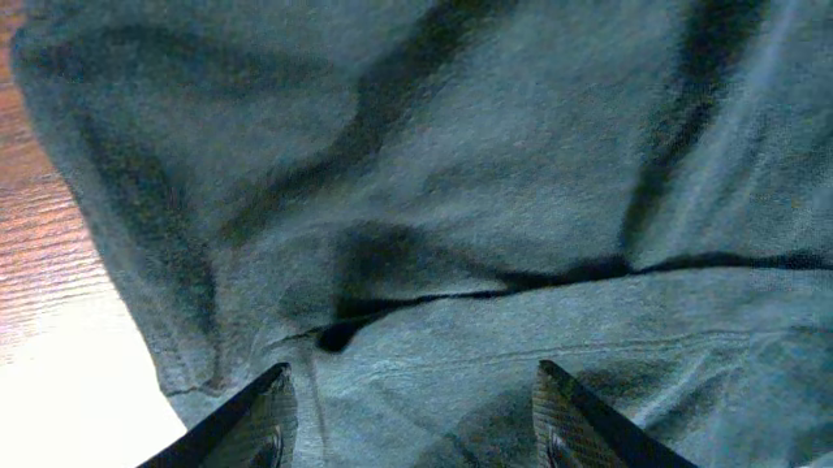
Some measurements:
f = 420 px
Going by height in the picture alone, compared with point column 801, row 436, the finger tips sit higher.
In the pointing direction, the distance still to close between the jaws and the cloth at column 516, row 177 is 37 millimetres.
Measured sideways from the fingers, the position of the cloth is 27 millimetres right.
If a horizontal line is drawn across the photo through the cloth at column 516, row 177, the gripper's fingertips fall below it.
